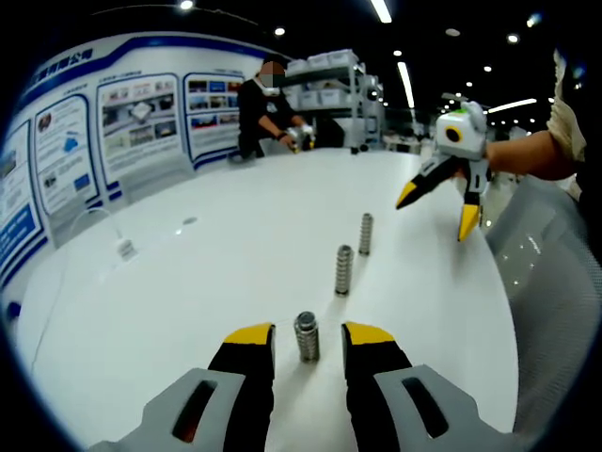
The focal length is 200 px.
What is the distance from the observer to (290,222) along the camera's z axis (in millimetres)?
367

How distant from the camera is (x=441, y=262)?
0.234 m

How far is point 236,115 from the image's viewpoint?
7.213 feet

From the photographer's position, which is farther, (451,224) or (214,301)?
(451,224)

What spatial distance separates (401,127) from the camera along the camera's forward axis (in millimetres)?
4431

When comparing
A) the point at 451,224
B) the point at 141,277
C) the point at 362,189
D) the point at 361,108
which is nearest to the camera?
the point at 141,277

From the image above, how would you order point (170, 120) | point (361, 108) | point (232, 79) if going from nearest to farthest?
1. point (170, 120)
2. point (232, 79)
3. point (361, 108)

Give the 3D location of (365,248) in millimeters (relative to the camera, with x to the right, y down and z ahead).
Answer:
(82, 23, 258)

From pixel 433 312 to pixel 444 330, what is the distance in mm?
26

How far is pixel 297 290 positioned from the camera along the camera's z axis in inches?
8.49

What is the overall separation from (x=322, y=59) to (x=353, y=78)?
0.544m

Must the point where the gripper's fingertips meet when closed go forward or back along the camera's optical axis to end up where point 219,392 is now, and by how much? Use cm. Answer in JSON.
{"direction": "back", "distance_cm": 6.8}

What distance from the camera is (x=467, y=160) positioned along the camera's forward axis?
0.210 meters

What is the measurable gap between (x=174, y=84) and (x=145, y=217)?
1949 millimetres

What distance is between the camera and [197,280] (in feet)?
0.765

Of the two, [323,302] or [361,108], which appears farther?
[361,108]

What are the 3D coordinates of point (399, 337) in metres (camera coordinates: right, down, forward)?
(0.087, 0.097, 0.149)

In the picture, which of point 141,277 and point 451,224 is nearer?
point 141,277

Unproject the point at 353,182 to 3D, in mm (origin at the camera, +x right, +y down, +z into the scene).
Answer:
(154, -153, 604)

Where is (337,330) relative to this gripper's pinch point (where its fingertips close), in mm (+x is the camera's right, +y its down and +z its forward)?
(27, 33, 51)

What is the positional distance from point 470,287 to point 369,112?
3.584m

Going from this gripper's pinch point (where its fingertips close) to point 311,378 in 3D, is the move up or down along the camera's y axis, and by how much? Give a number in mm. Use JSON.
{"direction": "down", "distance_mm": 56}

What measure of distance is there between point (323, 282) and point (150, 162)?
2.102 m

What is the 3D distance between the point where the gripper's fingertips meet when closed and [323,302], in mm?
86

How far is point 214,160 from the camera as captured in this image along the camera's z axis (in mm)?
2139

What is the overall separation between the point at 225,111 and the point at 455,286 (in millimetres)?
2687

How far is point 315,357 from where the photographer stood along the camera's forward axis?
0.139m
